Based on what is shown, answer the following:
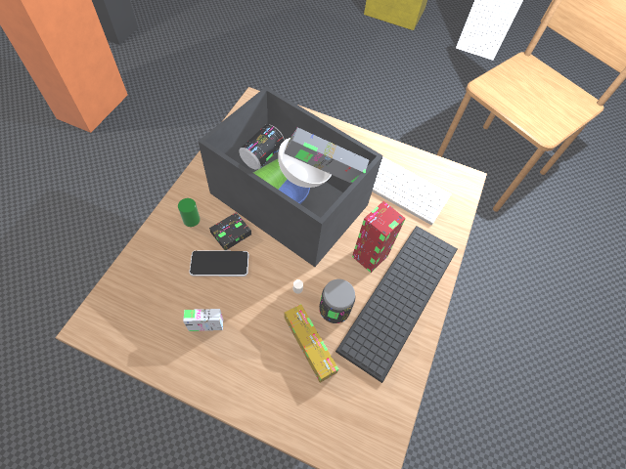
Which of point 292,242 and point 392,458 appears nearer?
point 392,458

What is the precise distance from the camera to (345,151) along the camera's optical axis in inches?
41.29

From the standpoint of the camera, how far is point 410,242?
3.948 ft

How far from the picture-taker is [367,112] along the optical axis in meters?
2.35

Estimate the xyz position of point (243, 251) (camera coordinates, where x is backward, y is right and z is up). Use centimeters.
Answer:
(-116.3, -18.7, -4.6)

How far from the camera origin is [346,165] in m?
1.05

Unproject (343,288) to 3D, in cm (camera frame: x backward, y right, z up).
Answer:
(-102.4, 7.2, -12.8)

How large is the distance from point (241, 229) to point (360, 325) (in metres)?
0.41

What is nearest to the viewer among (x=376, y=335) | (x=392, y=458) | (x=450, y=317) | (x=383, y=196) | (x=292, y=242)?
(x=392, y=458)

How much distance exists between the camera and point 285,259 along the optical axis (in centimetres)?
116.9

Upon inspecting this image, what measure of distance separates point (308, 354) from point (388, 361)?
0.19 meters

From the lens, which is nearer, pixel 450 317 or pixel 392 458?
pixel 392 458

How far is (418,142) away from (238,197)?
138.6cm

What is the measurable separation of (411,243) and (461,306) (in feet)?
2.46

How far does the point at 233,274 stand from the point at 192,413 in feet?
2.31

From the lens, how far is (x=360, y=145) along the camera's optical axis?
43.32 inches

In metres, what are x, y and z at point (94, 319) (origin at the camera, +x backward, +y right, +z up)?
(-1.053, -0.529, -0.205)

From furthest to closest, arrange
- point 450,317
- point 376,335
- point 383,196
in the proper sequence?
point 450,317
point 383,196
point 376,335

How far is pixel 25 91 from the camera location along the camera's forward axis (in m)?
2.26

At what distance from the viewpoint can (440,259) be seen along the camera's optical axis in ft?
3.89

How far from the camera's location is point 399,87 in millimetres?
2466

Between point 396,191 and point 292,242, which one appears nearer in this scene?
point 292,242

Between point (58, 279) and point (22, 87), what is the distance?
46.82 inches
